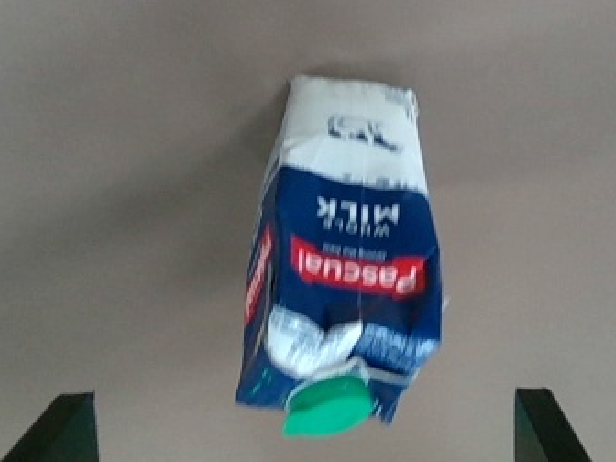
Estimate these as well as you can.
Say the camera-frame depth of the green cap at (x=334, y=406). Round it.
I'd say 0.26 metres.
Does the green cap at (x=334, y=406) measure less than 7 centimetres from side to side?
yes
